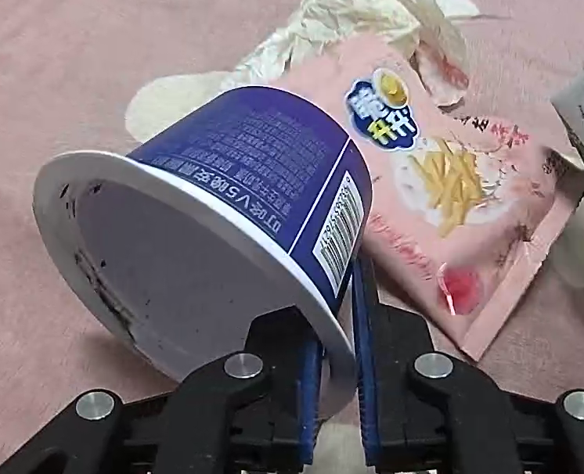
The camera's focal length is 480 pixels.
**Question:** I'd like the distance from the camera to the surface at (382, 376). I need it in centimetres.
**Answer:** approximately 8.0 centimetres

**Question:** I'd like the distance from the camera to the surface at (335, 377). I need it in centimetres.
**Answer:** approximately 10.0 centimetres

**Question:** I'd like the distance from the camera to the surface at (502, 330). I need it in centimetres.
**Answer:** approximately 17.3 centimetres

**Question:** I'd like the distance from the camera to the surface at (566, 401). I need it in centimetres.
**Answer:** approximately 6.6 centimetres

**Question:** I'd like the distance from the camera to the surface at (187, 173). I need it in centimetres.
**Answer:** approximately 8.6 centimetres

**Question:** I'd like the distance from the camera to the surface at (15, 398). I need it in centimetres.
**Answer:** approximately 14.1 centimetres

